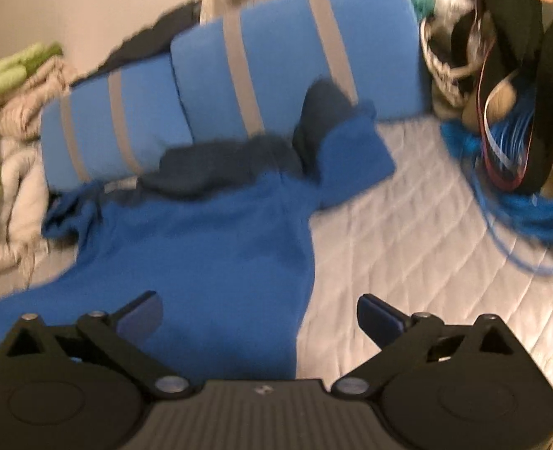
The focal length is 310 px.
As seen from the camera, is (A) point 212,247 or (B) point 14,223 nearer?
(A) point 212,247

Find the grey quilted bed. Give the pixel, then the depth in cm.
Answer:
[408,240], 38.4 cm

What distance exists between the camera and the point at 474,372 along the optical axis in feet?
0.175

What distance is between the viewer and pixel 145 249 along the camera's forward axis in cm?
52.5

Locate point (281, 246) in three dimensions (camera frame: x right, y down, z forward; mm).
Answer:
(7, 30, 423)

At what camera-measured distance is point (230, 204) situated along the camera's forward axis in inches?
21.09

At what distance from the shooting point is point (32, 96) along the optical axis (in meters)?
0.787

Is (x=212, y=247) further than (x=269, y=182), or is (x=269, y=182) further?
(x=269, y=182)

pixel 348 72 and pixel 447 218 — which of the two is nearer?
pixel 447 218

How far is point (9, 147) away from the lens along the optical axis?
2.433 ft

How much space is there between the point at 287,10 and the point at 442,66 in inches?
13.55

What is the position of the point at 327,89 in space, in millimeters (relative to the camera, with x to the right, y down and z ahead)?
(90, -236, 502)

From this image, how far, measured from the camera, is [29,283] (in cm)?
60.7

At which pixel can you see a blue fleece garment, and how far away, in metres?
(205, 256), 0.462 metres

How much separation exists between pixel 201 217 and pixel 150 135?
35.8 centimetres

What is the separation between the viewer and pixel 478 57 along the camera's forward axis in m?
0.421

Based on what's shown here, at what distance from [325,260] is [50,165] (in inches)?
36.98

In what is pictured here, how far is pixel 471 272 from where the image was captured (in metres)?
0.316

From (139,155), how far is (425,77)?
732 mm
